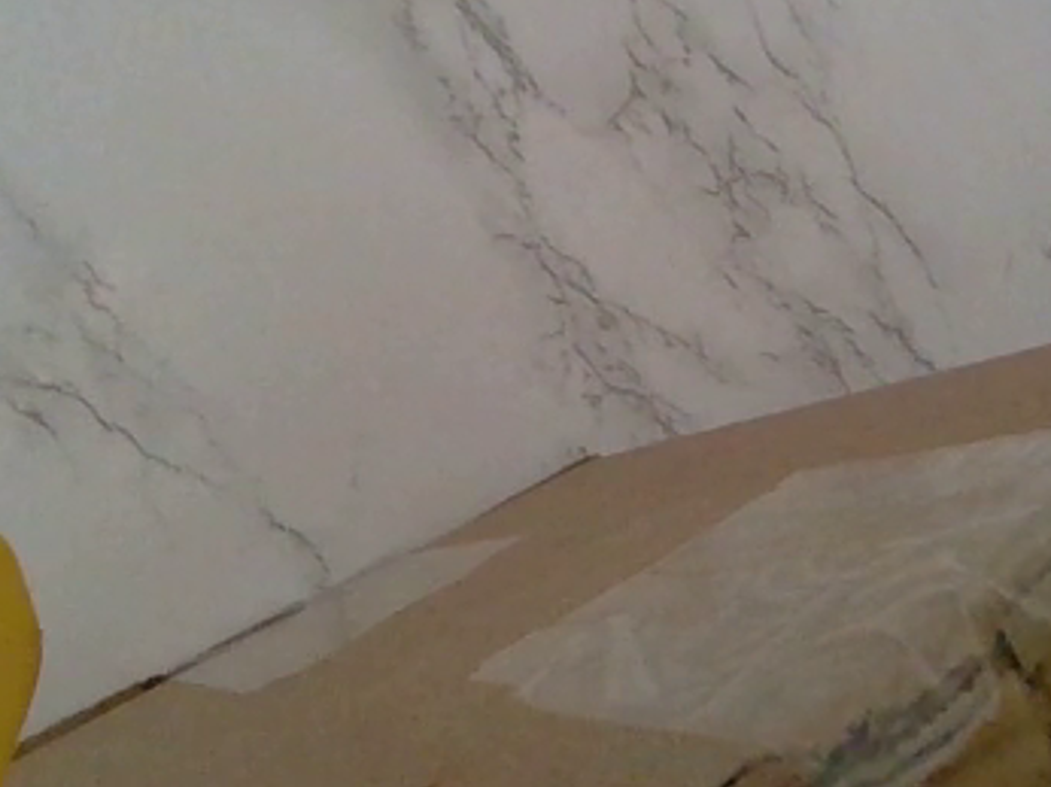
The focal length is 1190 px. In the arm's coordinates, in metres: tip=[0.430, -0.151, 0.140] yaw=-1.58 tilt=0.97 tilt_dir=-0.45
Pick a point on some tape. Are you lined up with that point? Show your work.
Tape: pixel (867, 575)
Where the gripper would land if lowered vertically: (220, 612)
Error right in the picture ≈ 0.020 m
Error up in the picture ≈ 0.003 m
Picture right, in the arm's axes = (cos(yaw), sin(yaw)) = (cos(-1.58), sin(-1.58)) = (-0.009, -1.000)
Picture up, in the arm's axes = (-sin(yaw), cos(yaw)) = (1.000, -0.009)
Move = error right × picture right + error up × picture up = 0.020 × (-0.009, -1.000) + 0.003 × (1.000, -0.009) = (0.003, -0.020) m
New position = tip + move = (0.430, -0.151) + (0.003, -0.020) = (0.433, -0.171) m
Distance to move = √(0.003² + (-0.020)²) = 0.02022 m
Lined up (within 0.02 m)? 0.02022 ≥ 0.02, so no
